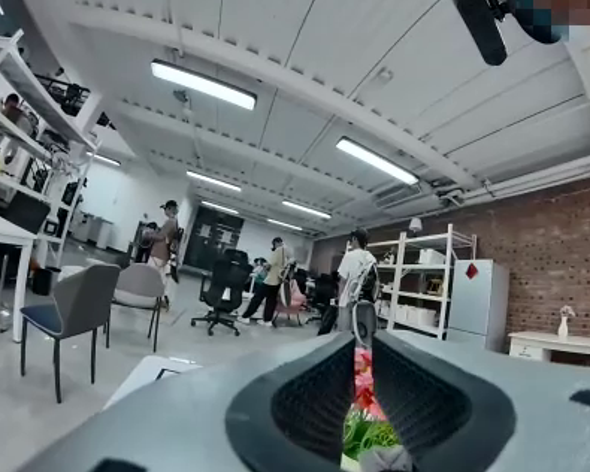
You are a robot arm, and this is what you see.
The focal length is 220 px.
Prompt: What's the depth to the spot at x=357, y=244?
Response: 2697 millimeters.

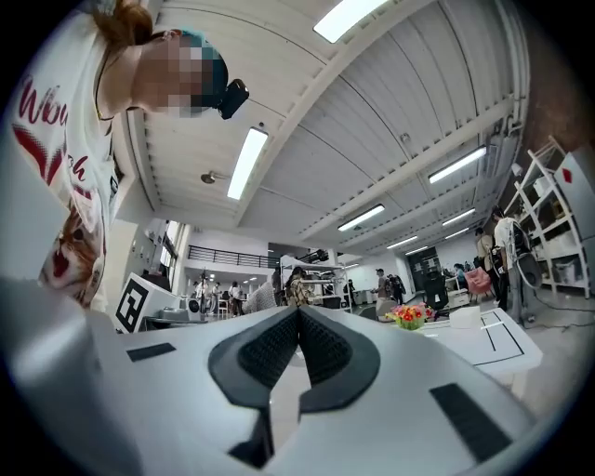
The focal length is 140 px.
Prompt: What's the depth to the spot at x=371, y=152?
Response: 1863 millimeters.

